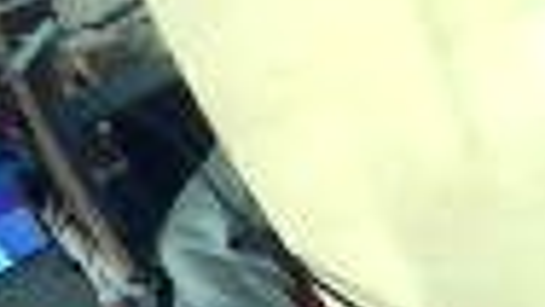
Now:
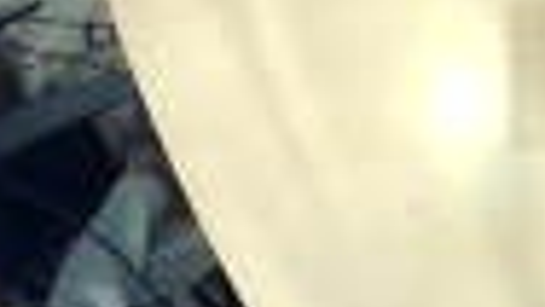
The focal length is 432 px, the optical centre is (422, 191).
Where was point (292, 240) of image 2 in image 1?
[195, 2]
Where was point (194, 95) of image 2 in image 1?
out of view
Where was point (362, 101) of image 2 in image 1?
out of view
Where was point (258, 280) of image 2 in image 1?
[196, 62]
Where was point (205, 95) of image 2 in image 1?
out of view
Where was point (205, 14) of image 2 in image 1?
out of view
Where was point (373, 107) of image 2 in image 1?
out of view
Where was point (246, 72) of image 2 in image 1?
out of view
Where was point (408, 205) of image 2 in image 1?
out of view
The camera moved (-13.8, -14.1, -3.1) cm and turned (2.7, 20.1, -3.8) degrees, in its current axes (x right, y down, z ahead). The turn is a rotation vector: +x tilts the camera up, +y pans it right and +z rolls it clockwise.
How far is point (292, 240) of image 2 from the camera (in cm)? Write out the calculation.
Match in image 1: (195, 2)
Lens distortion: too large to triangulate
Depth ~ 20.8 cm
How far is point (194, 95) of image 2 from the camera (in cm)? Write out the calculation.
Match in image 1: out of view, so can't triangulate
Depth ~ 18.7 cm
